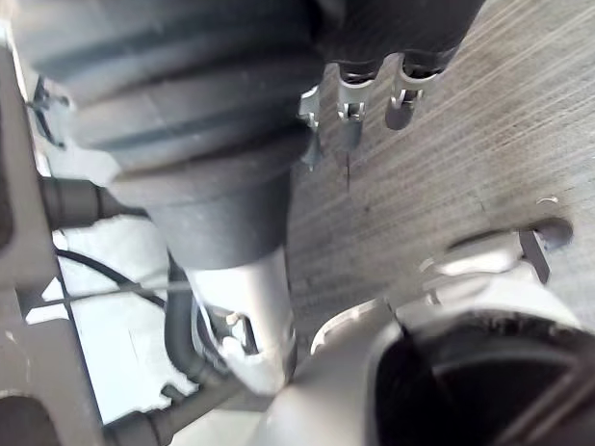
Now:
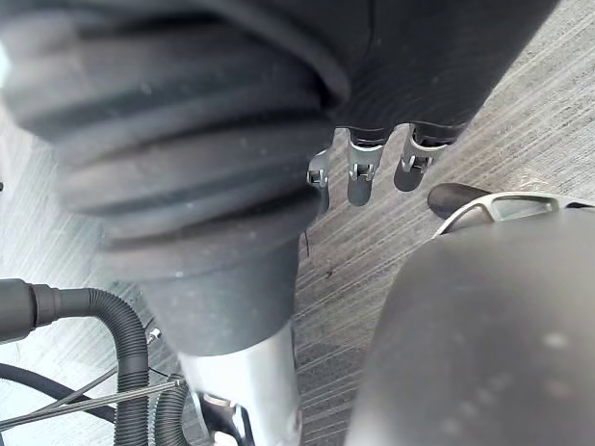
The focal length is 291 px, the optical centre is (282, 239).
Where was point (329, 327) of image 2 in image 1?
[359, 262]
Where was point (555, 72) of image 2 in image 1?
out of view
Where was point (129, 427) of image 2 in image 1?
[176, 317]
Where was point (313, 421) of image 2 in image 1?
hidden
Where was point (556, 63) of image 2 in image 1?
out of view
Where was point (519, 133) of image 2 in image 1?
out of view
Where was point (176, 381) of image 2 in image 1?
hidden
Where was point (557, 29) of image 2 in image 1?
out of view
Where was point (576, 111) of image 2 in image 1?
out of view
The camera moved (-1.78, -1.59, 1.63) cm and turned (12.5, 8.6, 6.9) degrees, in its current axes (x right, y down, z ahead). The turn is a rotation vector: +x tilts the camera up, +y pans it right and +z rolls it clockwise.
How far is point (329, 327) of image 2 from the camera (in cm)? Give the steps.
In image 1: (359, 262)
Lens distortion: small
With the camera's turn undone = (359, 262) rotated by (-12.5, -8.6, -6.9) degrees = (322, 319)
Disparity in y = 319 − 327 = -8 px, too small to triangulate
Estimated depth ≈ 70.3 cm
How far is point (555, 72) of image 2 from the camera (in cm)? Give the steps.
In image 1: out of view, so can't triangulate
Estimated depth ≈ 48.2 cm
